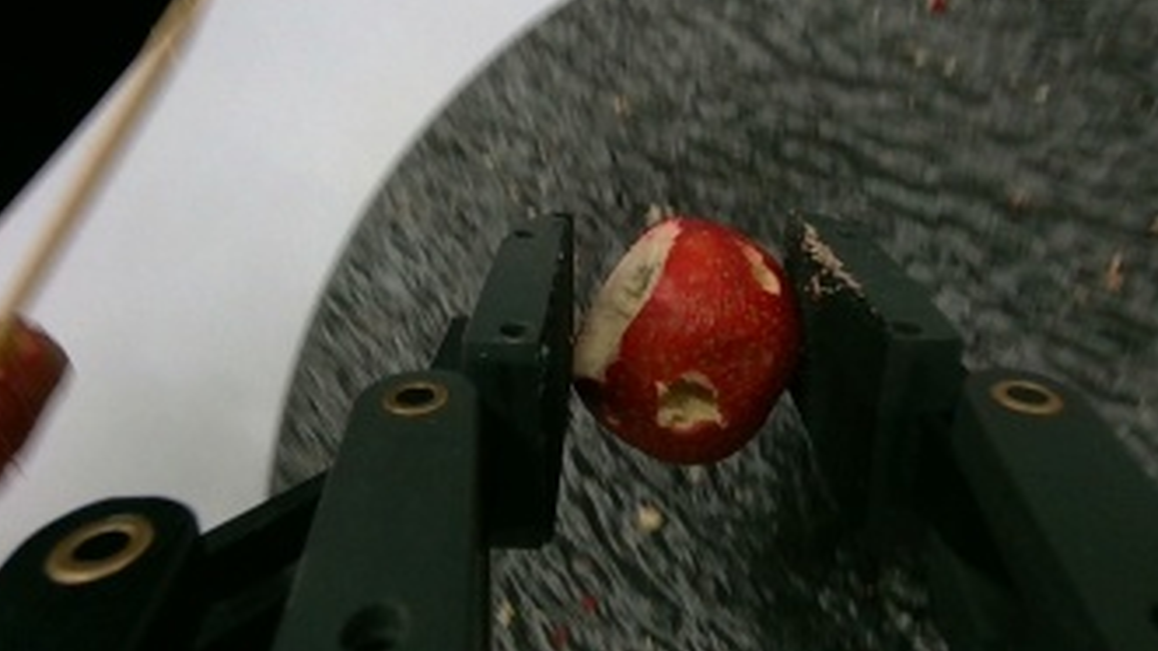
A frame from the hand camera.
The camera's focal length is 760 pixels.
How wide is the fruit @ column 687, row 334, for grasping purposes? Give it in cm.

2.6cm

